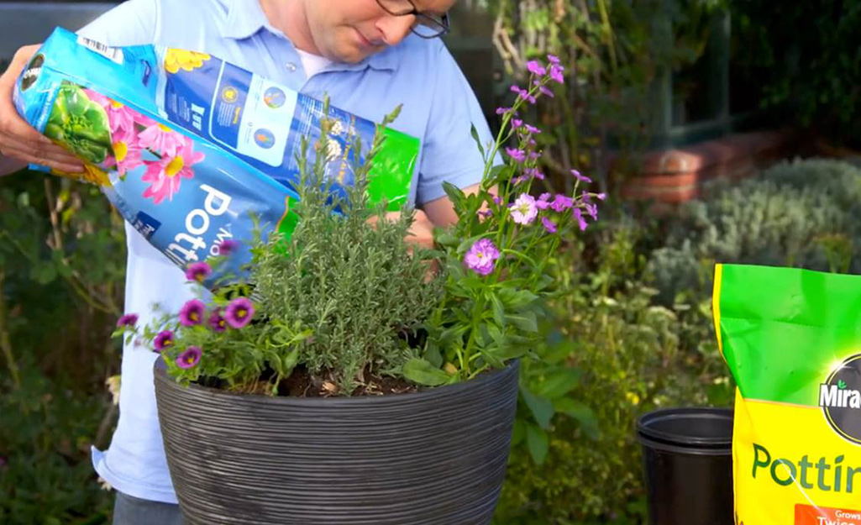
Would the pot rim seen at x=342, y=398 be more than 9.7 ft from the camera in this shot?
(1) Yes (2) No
(2)
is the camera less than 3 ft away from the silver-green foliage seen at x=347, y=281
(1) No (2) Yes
(1)
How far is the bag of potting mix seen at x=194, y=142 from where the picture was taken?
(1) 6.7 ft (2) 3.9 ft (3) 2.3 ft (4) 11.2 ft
(1)
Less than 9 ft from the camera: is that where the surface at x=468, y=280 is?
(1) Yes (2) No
(1)
